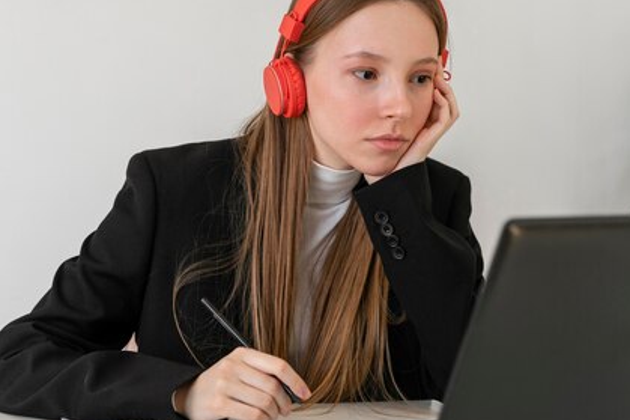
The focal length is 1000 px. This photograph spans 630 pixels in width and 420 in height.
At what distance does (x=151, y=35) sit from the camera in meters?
2.03

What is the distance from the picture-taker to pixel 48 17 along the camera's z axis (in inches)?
75.3

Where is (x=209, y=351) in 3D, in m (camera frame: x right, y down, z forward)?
(-0.17, 0.23, 1.64)

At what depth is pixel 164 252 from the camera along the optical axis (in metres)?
1.63

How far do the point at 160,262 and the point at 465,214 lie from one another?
1.85ft

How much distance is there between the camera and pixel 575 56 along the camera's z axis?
2633 millimetres

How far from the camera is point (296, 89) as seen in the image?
62.6 inches

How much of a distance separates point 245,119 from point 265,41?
0.18 meters

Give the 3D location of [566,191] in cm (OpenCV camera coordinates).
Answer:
(66, -5, 265)

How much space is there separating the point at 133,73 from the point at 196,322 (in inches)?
24.5

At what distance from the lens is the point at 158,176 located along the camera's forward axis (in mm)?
1652

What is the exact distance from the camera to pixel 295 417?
4.46 feet

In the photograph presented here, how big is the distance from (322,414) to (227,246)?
15.0 inches

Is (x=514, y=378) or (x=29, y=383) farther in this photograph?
(x=29, y=383)

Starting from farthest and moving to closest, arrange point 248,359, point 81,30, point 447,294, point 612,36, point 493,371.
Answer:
point 612,36, point 81,30, point 447,294, point 248,359, point 493,371

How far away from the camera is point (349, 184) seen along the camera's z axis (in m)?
1.70

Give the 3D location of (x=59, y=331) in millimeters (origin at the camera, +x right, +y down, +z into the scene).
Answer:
(-384, 183, 1490)

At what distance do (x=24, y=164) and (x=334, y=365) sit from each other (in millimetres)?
762

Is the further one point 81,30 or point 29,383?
point 81,30

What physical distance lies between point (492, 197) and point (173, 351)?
113 centimetres

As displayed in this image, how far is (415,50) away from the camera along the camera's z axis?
61.1 inches

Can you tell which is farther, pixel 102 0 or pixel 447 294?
pixel 102 0

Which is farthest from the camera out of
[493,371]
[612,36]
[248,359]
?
[612,36]
